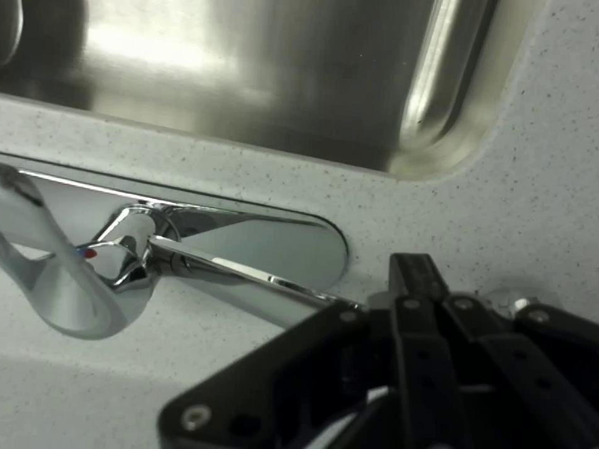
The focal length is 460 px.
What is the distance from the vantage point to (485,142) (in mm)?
261

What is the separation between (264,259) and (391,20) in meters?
0.225

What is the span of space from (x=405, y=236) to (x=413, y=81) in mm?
156

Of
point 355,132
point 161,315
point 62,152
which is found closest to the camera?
point 62,152

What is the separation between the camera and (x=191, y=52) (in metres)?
0.399

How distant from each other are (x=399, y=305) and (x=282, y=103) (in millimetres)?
315

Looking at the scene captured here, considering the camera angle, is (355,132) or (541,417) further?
(355,132)

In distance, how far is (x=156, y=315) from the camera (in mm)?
340

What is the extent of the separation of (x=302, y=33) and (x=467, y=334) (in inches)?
13.19

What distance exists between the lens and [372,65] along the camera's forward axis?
38.7cm

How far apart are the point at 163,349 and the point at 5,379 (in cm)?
11.3

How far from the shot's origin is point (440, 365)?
0.304 feet

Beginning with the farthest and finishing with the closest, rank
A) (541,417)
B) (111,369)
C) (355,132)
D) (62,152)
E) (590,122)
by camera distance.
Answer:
(355,132) > (111,369) > (62,152) > (590,122) > (541,417)

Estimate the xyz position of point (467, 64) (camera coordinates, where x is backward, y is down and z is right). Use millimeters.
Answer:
(-343, -122, 128)

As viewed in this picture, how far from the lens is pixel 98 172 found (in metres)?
0.289

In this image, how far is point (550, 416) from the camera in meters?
0.075

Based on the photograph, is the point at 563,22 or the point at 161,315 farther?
the point at 161,315

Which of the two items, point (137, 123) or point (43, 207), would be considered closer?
point (43, 207)

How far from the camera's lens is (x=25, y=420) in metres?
0.320

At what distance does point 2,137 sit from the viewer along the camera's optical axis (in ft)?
0.931

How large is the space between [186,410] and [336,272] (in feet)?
0.702

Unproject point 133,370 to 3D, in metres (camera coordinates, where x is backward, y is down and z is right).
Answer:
(-0.364, 0.114, -0.128)

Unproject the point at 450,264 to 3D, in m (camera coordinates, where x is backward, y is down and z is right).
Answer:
(-0.300, 0.027, 0.101)
